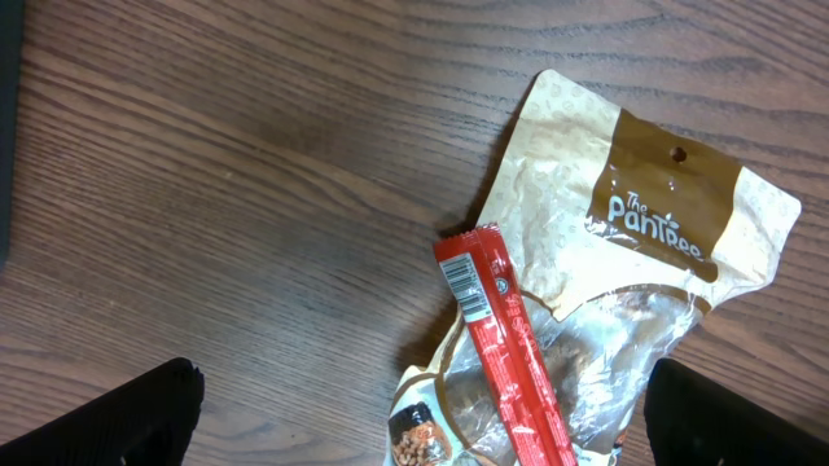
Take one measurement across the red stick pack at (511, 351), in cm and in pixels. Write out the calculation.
Real span ≈ 2.7 cm
Edge pixels: (482, 363), (535, 342)
Span in pixels = √((535 − 482)² + (363 − 342)²) = 57 px
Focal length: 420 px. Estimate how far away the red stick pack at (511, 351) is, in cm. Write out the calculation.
Distance from the camera = focal length × real span ÷ span in pixels = 420 × 2.7 ÷ 57 = 19.9 cm
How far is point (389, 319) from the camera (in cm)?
23.2
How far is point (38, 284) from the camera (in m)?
0.227
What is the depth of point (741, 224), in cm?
20.0
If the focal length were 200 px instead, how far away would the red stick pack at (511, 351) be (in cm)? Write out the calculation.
Distance from the camera = focal length × real span ÷ span in pixels = 200 × 2.7 ÷ 57 = 9.5 cm
